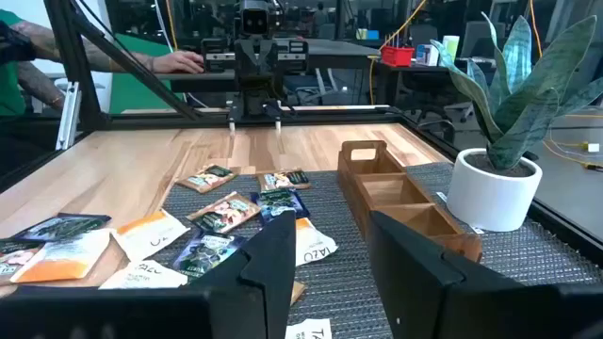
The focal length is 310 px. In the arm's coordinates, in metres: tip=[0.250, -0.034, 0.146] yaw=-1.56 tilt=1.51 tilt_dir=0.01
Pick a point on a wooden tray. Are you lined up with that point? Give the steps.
Wooden tray: pixel (380, 189)
Spot straight below the gripper: below the picture
Gap right in the picture ≈ 0.091 m
Gap up in the picture ≈ 0.278 m
Picture right, in the arm's axes = (cos(yaw), sin(yaw)) = (cos(-1.56), sin(-1.56)) = (0.011, -1.000)
Picture up, in the arm's axes = (-sin(yaw), cos(yaw)) = (1.000, 0.011)
Move = gap right × picture right + gap up × picture up = 0.091 × (0.011, -1.000) + 0.278 × (1.000, 0.011) = (0.279, -0.088) m
Target = tip + move = (0.250, -0.034) + (0.279, -0.088) = (0.529, -0.122) m
Distance to move = √(0.279² + (-0.088)²) = 0.293 m
Lined up (within 0.02 m)? 0.293 ≥ 0.02, so no
